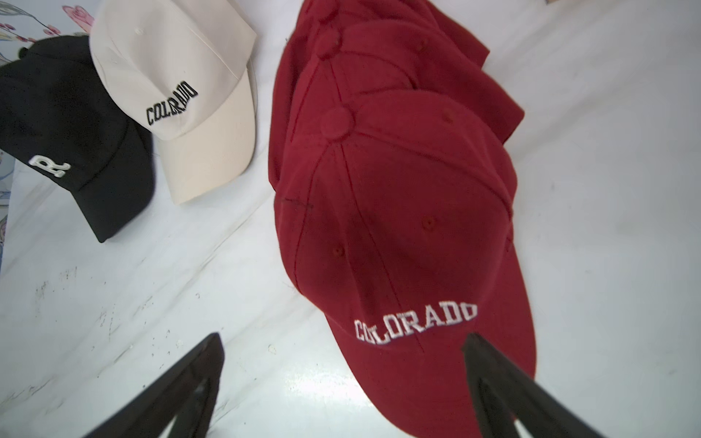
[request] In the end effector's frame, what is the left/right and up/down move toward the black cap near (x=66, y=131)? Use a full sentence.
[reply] In the gripper's frame, pointing the fingers straight at the black cap near (x=66, y=131) calls for a shift of 35.5 centimetres to the left and 3.1 centimetres up.
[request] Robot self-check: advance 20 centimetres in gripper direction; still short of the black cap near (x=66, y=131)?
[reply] Yes
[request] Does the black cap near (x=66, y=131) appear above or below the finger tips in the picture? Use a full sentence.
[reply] In the picture, the black cap near (x=66, y=131) is above the finger tips.
